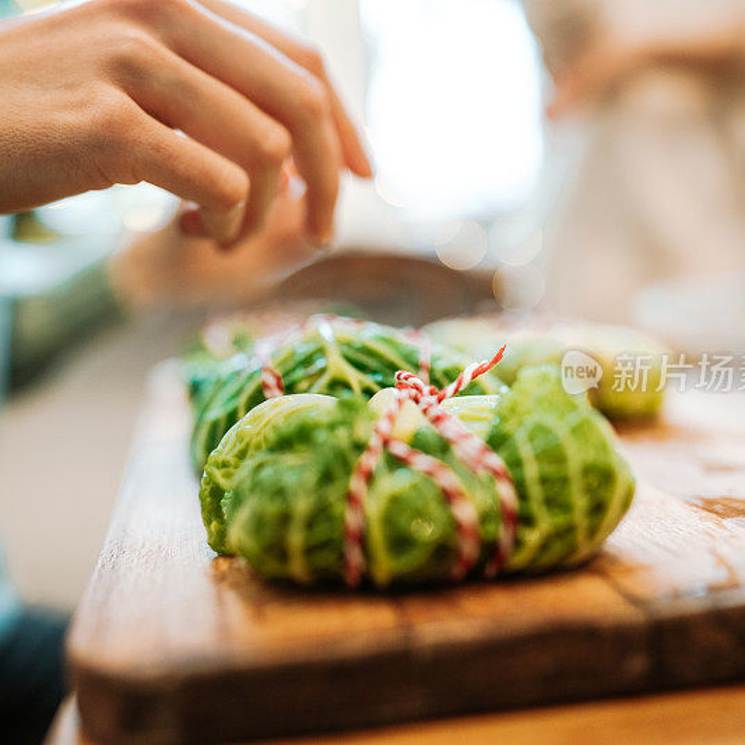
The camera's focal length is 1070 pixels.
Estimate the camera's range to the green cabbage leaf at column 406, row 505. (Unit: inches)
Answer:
Approx. 9.9 in
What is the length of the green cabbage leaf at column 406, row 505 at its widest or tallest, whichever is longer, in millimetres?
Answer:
Approx. 105 mm
